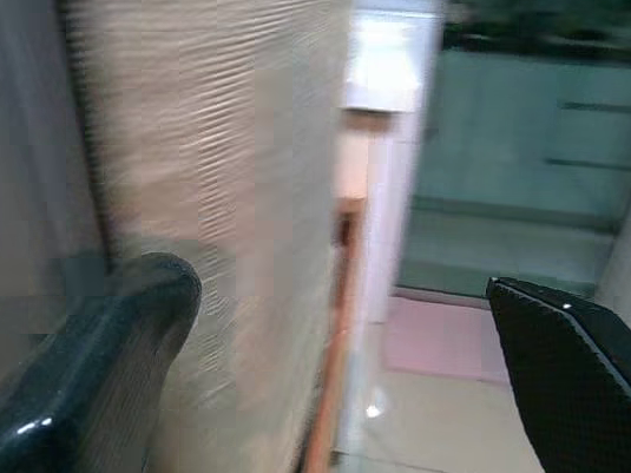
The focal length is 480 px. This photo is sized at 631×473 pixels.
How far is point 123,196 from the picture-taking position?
0.106m

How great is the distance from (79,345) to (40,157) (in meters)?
0.057

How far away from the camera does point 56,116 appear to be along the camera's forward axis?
9.7cm

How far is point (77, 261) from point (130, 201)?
0.058ft

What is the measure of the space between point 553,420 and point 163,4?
0.348 ft

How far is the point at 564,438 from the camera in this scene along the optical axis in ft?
0.248

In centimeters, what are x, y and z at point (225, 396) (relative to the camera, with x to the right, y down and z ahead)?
(-2.9, 5.2, 15.5)

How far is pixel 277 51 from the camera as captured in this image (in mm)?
137

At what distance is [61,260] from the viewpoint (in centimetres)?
10.5

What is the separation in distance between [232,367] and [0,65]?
102 mm

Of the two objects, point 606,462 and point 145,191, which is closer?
point 606,462

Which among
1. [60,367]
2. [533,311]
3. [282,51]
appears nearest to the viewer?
[60,367]

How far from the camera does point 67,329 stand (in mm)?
65

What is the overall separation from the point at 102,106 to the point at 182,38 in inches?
0.89

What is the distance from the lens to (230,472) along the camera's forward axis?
17.9 centimetres

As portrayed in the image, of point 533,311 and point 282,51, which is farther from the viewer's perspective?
point 282,51

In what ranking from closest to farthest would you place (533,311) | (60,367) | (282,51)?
(60,367) → (533,311) → (282,51)

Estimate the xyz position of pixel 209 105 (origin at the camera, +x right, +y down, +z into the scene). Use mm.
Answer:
(-24, -30, 110)

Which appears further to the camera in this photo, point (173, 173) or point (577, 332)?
point (173, 173)

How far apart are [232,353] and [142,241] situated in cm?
5.6

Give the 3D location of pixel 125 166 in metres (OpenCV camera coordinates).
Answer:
(-0.042, -0.015, 0.104)

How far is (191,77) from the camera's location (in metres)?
0.105

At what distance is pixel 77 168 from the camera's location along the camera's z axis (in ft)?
0.336
